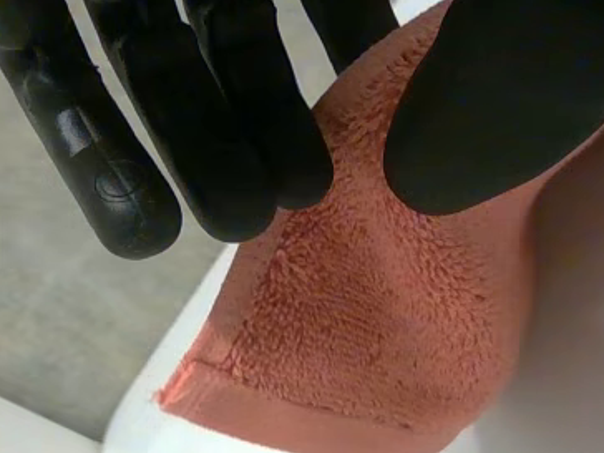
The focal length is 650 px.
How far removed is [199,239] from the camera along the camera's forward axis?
0.689 metres

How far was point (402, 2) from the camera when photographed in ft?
2.239

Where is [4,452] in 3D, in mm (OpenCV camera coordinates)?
(-261, 198, 563)

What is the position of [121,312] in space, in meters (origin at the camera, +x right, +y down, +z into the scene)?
(-0.188, 0.090, 0.680)

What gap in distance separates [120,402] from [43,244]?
0.188 meters

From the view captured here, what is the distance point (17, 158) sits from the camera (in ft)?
2.041

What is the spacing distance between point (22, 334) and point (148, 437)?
0.189m

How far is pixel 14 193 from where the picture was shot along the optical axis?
24.68 inches

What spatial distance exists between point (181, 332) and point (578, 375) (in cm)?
48.4

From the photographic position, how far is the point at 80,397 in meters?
0.683

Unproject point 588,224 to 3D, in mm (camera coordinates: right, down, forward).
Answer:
(119, -1, 268)

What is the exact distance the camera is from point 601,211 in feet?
0.874

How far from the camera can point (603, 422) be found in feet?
0.698

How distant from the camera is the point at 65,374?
0.674 m

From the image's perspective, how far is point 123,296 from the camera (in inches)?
26.65
